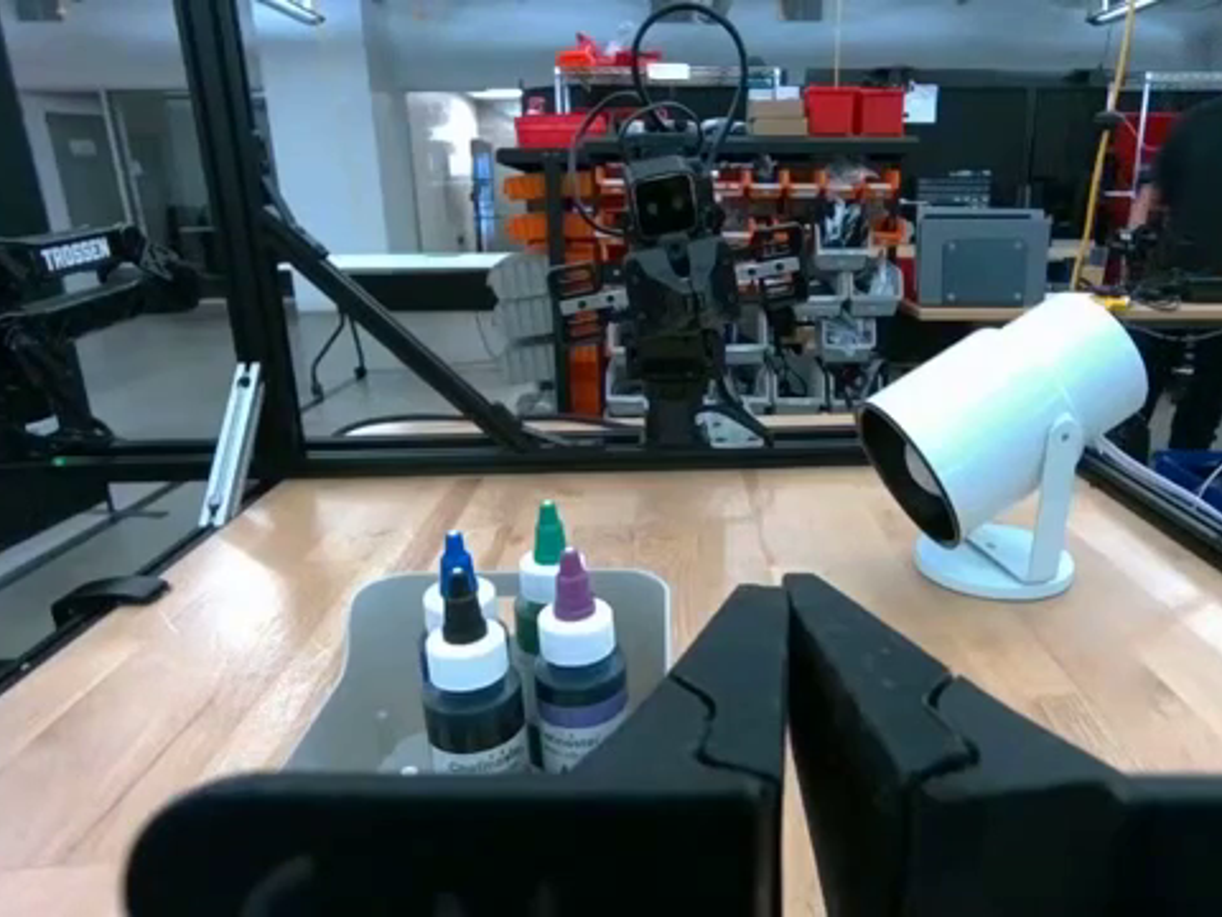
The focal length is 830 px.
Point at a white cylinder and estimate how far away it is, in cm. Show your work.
Pixel: (1034, 370)
Opposite edges: (888, 487), (1122, 328)
Size in pixels = sqrt((1122 - 888)**2 + (487 - 328)**2) = 283 px
Actual size ~ 17.0 cm
Distance from the camera = focal length * actual size / size in pixels = 830 * 17.0 / 283 = 49.9 cm
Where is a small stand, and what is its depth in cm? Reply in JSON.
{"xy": [1011, 564], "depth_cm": 52.9}
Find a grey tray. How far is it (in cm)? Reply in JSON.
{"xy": [367, 734], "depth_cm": 38.8}
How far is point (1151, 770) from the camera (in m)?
0.362
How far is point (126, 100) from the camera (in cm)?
393.9
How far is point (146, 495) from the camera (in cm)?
296.6
